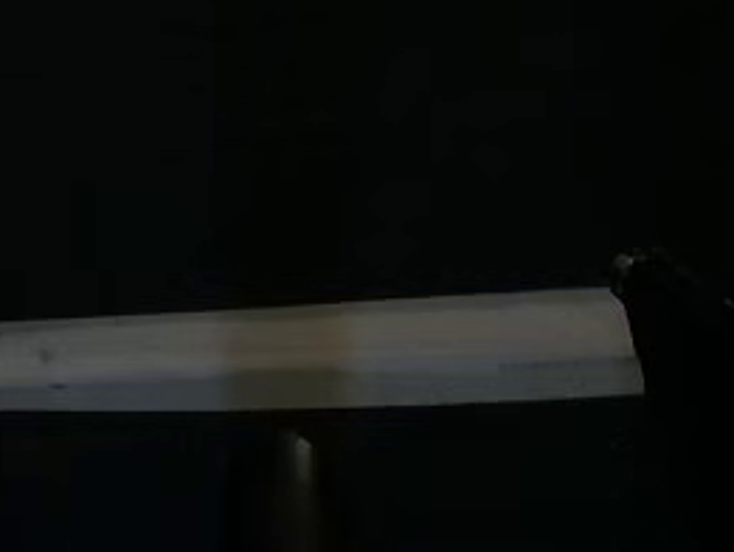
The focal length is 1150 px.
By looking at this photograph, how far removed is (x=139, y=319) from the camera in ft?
2.21

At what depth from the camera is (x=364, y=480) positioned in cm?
67.7

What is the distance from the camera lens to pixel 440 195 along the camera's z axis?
2.274 feet

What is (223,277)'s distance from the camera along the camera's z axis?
2.232 ft

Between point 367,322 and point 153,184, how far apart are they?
6.00 inches

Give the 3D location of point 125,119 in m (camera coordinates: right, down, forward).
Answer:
(-0.149, -0.096, 0.696)

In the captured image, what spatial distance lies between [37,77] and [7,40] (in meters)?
0.03

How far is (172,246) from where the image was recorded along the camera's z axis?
0.68 metres

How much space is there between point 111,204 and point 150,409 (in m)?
0.13

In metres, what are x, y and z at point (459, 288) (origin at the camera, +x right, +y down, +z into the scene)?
(0.052, 0.006, 0.691)

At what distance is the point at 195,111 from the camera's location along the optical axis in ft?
2.30

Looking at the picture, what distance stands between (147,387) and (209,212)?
0.359 feet

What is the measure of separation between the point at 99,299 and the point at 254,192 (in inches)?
4.44

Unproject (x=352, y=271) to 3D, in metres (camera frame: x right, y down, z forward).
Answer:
(-0.009, -0.003, 0.685)

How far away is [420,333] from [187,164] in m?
0.17

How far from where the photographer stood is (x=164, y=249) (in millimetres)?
681

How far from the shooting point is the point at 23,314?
0.67m

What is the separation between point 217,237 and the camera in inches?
26.91
